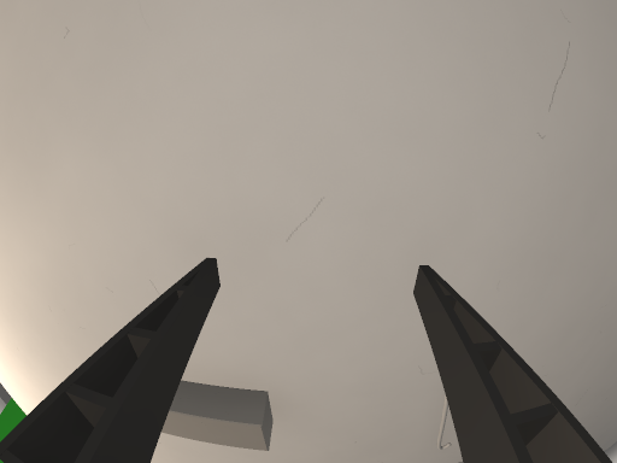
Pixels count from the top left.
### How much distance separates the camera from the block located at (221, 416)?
6.2 in

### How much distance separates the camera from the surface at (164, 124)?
4.3 in

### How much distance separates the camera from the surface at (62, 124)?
4.2 in

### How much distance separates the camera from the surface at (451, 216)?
4.8 in

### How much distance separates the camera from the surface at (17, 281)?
6.1 in

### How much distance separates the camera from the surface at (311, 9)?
3.5 in

